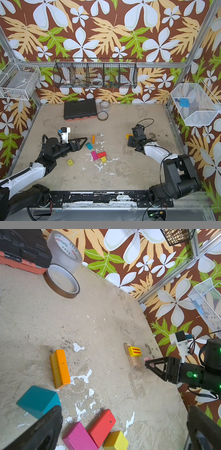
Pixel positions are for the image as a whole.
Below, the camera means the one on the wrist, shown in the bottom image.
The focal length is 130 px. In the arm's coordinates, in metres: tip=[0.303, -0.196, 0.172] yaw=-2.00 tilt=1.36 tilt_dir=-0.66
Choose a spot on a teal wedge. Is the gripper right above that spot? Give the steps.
Teal wedge: at (38, 401)
Going straight down, the gripper lands at: (34, 445)
Offset right in the image ~ -0.023 m (measured in the arm's xy plane; from this camera angle, the point appears right of the landing spot)
Offset up in the image ~ 0.042 m
Image right, in the arm's axes = (cos(yaw), sin(yaw)) = (cos(-2.00), sin(-2.00)) = (-0.416, -0.909)
Image up, in the arm's axes = (-sin(yaw), cos(yaw)) = (0.909, -0.416)
Move = offset right * image right + offset up * image up = -0.023 * (-0.416, -0.909) + 0.042 * (0.909, -0.416) = (0.048, 0.003) m
Target = tip + move = (0.303, -0.196) + (0.048, 0.003) = (0.351, -0.193) m
Length of the move = sqrt(0.048**2 + 0.003**2) = 0.048 m
Lined up (within 0.02 m)? 0.048 >= 0.02, so no
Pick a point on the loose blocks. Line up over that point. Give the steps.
Loose blocks: at (102, 426)
Going straight down, the gripper lands at: (34, 445)
Offset right in the image ~ 0.099 m
Offset up in the image ~ 0.034 m
Image right, in the arm's axes = (cos(yaw), sin(yaw)) = (cos(-2.00), sin(-2.00)) = (-0.416, -0.909)
Image up, in the arm's axes = (-sin(yaw), cos(yaw)) = (0.909, -0.416)
Move = offset right * image right + offset up * image up = 0.099 * (-0.416, -0.909) + 0.034 * (0.909, -0.416) = (-0.010, -0.104) m
Target = tip + move = (0.303, -0.196) + (-0.010, -0.104) = (0.293, -0.300) m
Length of the move = sqrt((-0.010)**2 + (-0.104)**2) = 0.104 m
Already lined up (within 0.02 m)? 0.104 >= 0.02, so no
